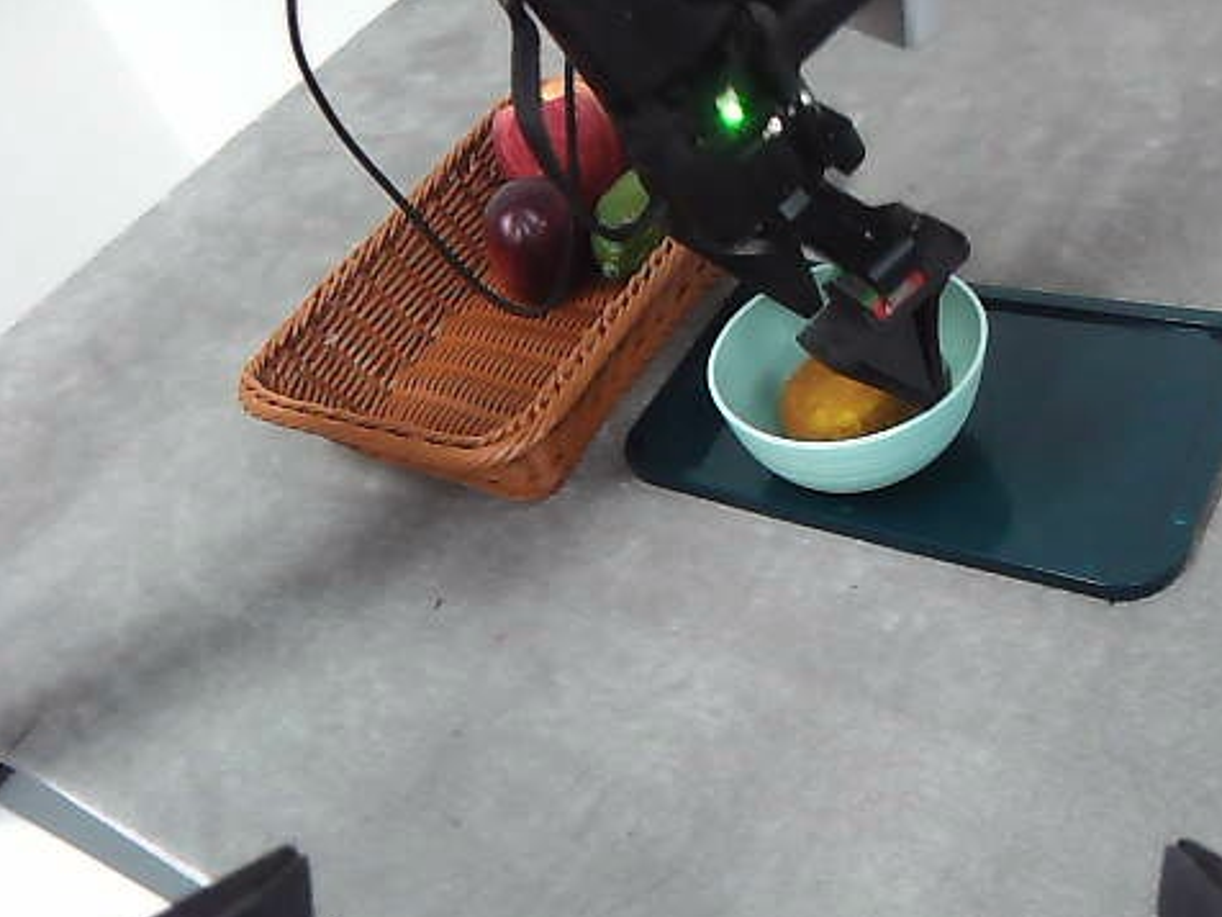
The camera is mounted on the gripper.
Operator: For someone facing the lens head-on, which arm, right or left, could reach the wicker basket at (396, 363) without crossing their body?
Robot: right
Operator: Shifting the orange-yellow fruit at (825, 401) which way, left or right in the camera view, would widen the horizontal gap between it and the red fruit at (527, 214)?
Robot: right
